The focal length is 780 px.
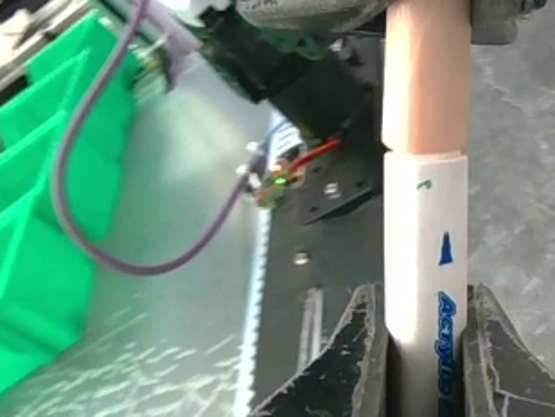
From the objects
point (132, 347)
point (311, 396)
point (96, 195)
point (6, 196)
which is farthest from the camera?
point (6, 196)

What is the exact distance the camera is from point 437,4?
0.104 meters

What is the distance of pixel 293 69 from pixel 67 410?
1.023 feet

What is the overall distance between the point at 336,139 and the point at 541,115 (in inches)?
6.59

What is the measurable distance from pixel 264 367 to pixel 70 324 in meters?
0.255

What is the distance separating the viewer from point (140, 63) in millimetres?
1010

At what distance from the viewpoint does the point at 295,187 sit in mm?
592

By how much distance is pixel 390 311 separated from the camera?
0.116 meters

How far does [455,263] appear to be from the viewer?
0.111 meters

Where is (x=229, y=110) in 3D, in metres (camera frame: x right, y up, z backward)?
(-0.042, 0.093, -0.766)

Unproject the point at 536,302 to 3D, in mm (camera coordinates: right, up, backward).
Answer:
(130, -48, -376)

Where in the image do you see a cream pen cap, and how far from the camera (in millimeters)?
(426, 49), 105 millimeters

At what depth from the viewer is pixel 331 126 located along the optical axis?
572mm

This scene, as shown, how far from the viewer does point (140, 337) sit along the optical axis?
0.618 meters

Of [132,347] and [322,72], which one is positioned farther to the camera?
[132,347]

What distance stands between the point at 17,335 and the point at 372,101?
339 mm

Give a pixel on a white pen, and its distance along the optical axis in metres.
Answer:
(424, 238), 0.109 metres

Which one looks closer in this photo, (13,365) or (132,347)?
(132,347)

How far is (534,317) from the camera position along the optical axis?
371mm
